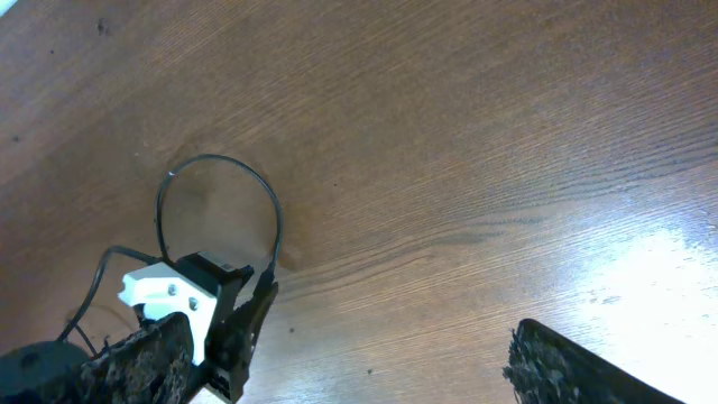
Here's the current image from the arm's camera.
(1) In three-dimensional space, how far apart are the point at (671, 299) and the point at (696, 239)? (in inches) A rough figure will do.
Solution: 2 inches.
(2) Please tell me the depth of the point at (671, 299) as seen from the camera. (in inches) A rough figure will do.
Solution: 12 inches.
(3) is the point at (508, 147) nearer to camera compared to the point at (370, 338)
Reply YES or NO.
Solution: YES.
